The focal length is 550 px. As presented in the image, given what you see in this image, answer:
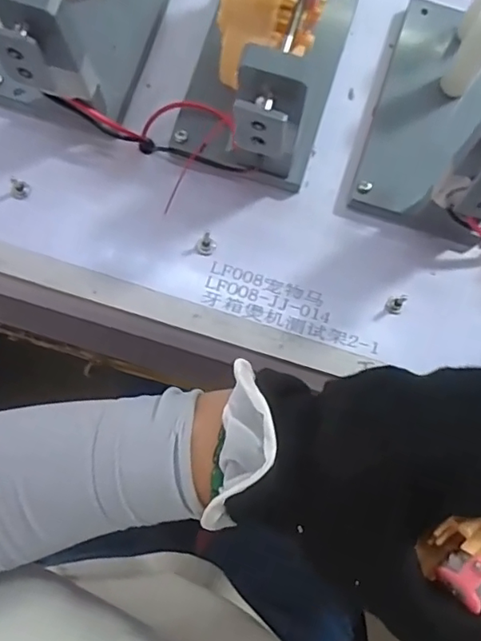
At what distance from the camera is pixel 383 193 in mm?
273

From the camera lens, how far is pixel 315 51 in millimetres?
301

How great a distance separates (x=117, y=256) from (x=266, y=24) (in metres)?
0.121

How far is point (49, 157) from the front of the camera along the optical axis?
285 millimetres

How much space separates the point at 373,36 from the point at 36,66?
0.179 metres

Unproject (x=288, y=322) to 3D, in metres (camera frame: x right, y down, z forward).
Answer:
(0.023, 0.002, 0.268)

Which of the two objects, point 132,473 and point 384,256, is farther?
point 384,256

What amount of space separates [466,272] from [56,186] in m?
0.209

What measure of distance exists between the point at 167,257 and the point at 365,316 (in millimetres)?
102

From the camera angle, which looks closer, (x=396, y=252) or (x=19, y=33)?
(x=19, y=33)

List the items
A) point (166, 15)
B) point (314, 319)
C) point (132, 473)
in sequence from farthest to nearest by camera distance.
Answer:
1. point (166, 15)
2. point (314, 319)
3. point (132, 473)

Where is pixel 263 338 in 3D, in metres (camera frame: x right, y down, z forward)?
(0.011, 0.010, 0.267)

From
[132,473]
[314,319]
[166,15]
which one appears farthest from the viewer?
[166,15]

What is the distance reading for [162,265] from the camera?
10.78 inches

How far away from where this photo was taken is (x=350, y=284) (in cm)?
27.3

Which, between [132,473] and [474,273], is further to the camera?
[474,273]

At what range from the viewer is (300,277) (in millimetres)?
274

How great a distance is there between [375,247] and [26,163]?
0.591 feet

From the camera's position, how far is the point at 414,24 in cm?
29.7

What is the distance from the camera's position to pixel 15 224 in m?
0.275

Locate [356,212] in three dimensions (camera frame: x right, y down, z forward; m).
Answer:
(0.059, -0.054, 0.281)

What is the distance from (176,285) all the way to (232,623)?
0.212 m

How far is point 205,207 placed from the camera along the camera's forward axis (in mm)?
278
